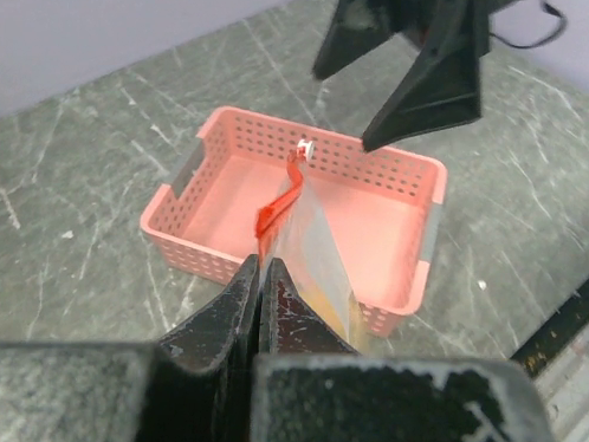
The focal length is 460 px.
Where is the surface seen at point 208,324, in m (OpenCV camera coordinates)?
(-0.016, 0.019, 0.087)

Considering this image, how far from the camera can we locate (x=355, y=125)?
0.70 metres

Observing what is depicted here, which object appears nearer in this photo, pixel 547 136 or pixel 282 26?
pixel 547 136

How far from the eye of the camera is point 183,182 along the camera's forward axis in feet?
1.77

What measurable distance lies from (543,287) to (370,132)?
0.36 meters

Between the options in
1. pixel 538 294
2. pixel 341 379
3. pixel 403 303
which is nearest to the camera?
pixel 341 379

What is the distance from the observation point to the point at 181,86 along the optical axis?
0.74 m

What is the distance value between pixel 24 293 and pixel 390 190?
456mm

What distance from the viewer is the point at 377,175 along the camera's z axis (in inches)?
23.16

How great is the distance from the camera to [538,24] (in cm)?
80.9

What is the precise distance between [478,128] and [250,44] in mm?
414

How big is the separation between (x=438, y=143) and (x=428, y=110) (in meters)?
0.40

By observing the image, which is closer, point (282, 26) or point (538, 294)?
point (538, 294)

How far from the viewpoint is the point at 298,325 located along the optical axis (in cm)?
8.8

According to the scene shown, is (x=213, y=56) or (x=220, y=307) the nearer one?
(x=220, y=307)

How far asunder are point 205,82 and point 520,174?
500mm

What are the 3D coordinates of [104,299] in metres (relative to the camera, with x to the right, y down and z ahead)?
(-0.214, 0.089, 0.518)

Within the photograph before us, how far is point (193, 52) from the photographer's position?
2.611 feet

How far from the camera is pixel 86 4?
2.166 ft

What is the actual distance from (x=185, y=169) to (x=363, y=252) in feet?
0.77

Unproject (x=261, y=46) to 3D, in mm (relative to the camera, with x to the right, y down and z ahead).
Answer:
(-58, -309, 811)

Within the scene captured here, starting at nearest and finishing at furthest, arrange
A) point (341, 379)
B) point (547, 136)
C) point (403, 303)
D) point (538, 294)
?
point (341, 379), point (403, 303), point (538, 294), point (547, 136)

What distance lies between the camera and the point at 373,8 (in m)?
0.35
